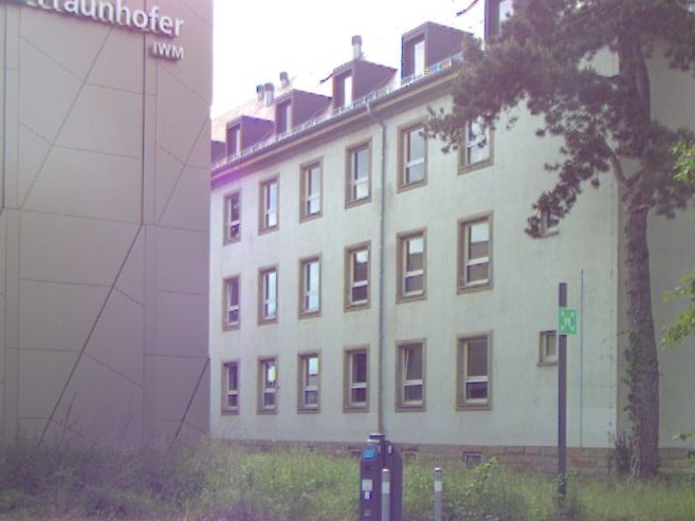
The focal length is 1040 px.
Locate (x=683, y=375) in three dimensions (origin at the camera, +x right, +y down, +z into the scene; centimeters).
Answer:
(904, 306, 2918)

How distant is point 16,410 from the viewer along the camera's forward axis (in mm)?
18137

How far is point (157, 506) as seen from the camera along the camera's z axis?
14.1m

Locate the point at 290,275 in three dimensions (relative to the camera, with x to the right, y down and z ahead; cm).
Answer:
(-225, 57, 4010)

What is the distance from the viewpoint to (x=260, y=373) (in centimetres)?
4167

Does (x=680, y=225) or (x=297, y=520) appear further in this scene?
(x=680, y=225)

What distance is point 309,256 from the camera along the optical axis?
4069 centimetres

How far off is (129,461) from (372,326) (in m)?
20.6

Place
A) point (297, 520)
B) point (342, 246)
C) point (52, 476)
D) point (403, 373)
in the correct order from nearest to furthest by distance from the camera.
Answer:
point (297, 520) < point (52, 476) < point (403, 373) < point (342, 246)

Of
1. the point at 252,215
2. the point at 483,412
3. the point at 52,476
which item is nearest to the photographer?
the point at 52,476

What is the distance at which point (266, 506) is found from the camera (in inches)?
567

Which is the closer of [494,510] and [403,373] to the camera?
[494,510]

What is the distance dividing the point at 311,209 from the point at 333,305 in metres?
3.82

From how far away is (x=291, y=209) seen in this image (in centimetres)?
4034

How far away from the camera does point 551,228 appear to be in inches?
1167

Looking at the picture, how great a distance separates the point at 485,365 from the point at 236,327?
1488 centimetres

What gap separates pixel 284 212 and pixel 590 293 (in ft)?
51.0

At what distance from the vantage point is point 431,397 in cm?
3292

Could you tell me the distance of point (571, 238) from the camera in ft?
95.2

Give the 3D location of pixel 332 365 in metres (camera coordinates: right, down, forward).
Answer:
(-0.58, 3.61, 37.38)

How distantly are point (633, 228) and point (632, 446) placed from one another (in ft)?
15.1

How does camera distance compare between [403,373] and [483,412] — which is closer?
[483,412]

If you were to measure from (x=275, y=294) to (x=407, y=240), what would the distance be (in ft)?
22.8
